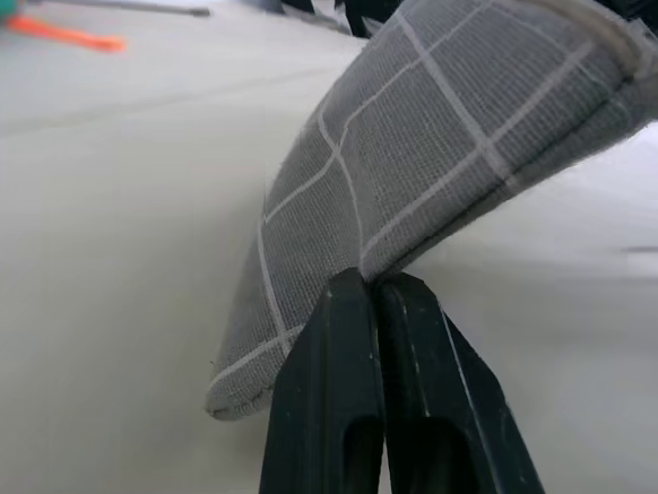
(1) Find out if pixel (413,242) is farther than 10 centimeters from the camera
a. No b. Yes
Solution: a
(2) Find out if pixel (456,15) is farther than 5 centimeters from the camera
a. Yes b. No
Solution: a
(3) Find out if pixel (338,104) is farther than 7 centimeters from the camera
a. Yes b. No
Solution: a
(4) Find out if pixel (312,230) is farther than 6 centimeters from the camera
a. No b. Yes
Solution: b
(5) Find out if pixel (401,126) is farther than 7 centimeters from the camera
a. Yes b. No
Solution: a
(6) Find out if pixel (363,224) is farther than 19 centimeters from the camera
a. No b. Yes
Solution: a
